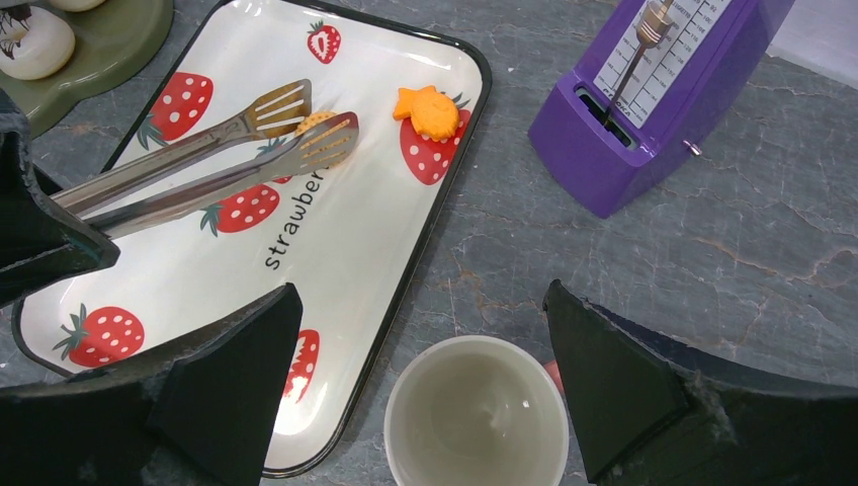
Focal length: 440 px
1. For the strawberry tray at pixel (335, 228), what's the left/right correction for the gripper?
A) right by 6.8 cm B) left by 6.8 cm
B)
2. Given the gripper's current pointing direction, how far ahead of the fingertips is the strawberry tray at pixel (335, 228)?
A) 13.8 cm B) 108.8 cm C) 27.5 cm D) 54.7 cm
A)
